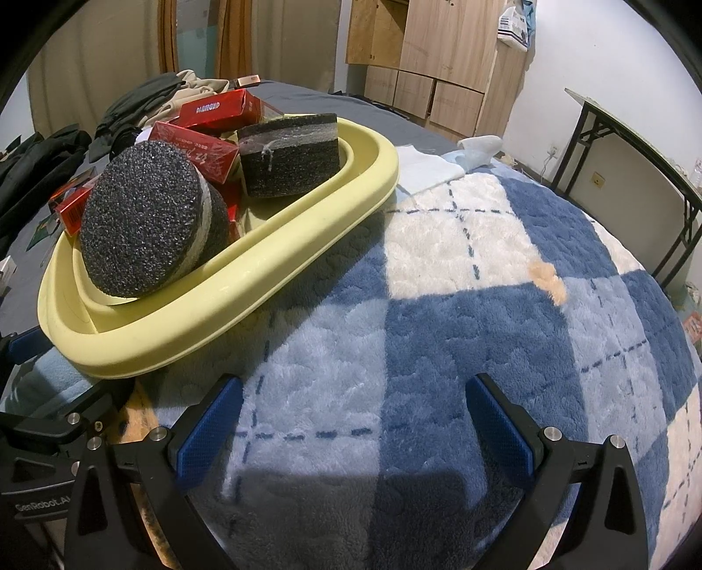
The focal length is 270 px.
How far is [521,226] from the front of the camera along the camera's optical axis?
16.2 cm

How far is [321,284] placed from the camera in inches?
5.33

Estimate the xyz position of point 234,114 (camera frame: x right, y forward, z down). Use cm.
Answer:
(-7.6, 13.1, -12.1)

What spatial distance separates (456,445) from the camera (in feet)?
0.296

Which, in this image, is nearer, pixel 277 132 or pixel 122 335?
pixel 122 335

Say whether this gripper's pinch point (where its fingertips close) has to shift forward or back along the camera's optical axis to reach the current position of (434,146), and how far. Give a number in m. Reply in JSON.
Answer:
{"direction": "forward", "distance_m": 0.124}

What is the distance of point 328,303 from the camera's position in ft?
0.425

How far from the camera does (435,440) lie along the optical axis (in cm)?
9.3

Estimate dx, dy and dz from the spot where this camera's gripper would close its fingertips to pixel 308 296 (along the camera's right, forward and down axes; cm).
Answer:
(-2.3, 0.2, -3.9)

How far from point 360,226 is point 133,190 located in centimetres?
12.7

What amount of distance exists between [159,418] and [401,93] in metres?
2.055

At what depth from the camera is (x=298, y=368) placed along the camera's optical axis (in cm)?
11.1

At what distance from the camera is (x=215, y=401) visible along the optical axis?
0.275ft

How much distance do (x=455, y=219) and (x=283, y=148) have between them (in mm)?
119

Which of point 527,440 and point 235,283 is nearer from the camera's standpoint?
point 527,440

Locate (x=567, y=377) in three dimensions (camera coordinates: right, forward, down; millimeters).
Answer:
(106, 99, 37)

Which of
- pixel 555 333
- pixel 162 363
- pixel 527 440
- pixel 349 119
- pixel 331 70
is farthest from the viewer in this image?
pixel 331 70

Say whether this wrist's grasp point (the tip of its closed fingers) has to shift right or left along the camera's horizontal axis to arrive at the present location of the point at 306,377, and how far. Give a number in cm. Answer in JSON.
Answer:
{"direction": "left", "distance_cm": 2.0}

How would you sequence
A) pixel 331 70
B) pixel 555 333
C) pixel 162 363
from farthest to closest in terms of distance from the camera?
pixel 331 70
pixel 555 333
pixel 162 363

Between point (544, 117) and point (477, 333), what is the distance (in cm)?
192.4

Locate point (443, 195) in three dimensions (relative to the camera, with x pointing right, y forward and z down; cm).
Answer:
(6.8, 18.5, -8.0)

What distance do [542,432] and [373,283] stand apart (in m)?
0.103

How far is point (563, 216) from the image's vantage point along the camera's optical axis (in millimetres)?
171

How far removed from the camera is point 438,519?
72mm

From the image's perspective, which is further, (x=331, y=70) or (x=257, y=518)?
(x=331, y=70)

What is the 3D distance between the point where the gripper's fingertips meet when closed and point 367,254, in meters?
0.066

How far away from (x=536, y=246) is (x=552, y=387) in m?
0.099
